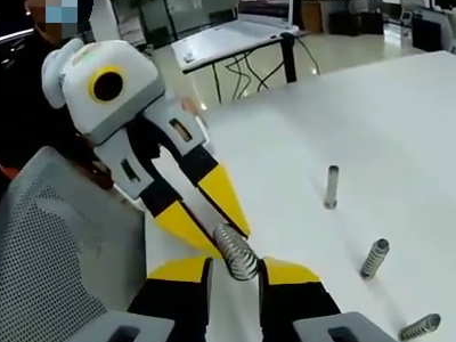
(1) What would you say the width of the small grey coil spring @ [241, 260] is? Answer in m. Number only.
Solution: 0.015
